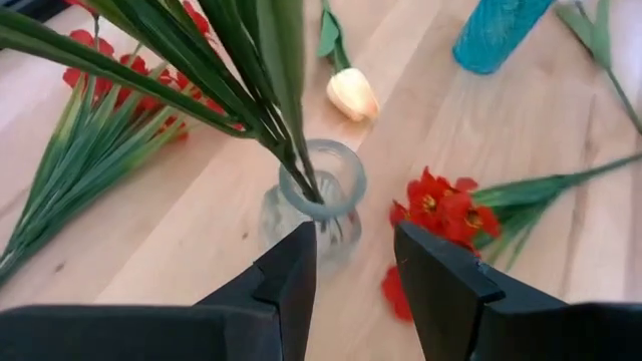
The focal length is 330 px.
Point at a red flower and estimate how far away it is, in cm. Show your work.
Pixel: (391, 285)
Edges: (387, 272), (401, 319)
Apparent size = sqrt((401 - 387)^2 + (319 - 272)^2) = 49 px
Real size: about 3.2 cm
Depth = focal length * real size / apparent size = 330 * 3.2 / 49 = 21.6 cm
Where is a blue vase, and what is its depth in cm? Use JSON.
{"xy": [503, 20], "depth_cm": 28.6}
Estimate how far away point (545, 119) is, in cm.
31.8
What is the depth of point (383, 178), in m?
0.264
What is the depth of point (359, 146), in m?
0.275
